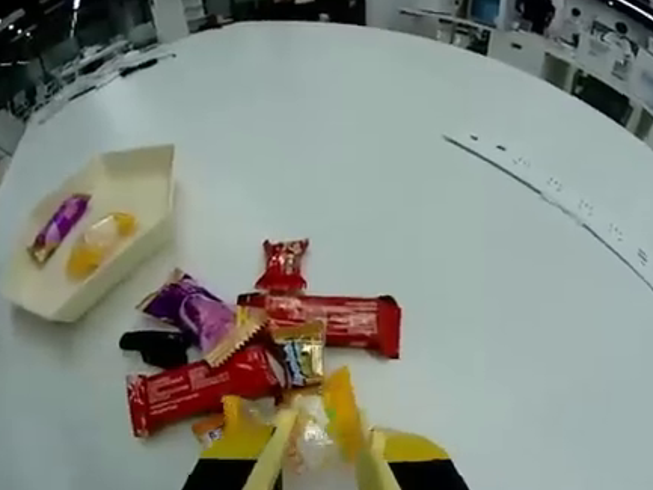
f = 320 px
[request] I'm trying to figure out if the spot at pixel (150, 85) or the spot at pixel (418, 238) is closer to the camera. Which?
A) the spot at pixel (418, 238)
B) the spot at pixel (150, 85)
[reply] A
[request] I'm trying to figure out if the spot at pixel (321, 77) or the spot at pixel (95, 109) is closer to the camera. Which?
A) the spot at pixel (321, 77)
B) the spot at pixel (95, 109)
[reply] A
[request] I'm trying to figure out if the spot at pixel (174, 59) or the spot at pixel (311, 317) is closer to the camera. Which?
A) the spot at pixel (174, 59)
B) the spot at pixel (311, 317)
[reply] B
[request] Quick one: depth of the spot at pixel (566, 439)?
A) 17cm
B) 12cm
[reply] B
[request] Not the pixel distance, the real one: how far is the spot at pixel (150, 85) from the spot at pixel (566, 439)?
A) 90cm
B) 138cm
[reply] A
